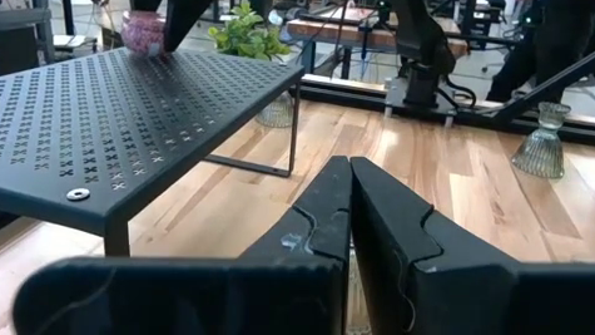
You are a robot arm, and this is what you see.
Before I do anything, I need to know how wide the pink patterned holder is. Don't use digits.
Forty-two millimetres.
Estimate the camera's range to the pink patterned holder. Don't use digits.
Four hundred twenty-nine millimetres.
